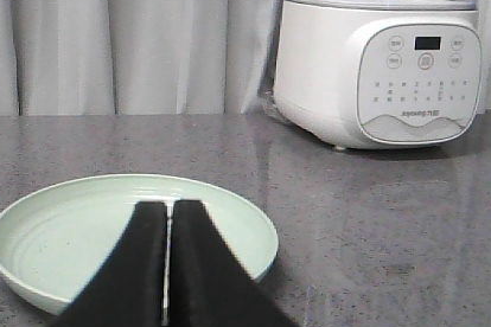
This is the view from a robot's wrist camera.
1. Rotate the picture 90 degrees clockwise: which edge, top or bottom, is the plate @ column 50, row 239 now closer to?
top
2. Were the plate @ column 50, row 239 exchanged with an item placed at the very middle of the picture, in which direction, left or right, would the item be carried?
left
